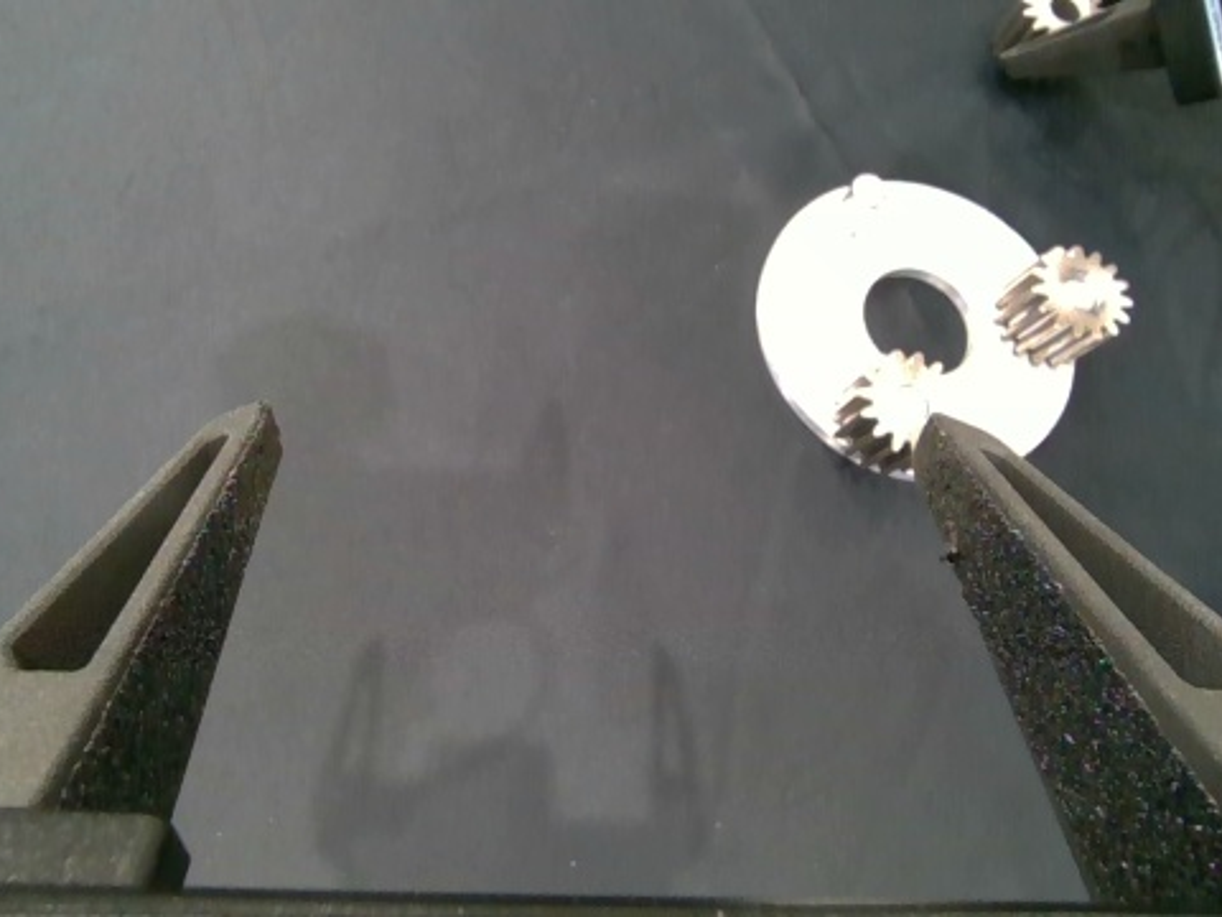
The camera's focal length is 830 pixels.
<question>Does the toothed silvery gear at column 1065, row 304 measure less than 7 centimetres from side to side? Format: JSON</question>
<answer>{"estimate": true}</answer>
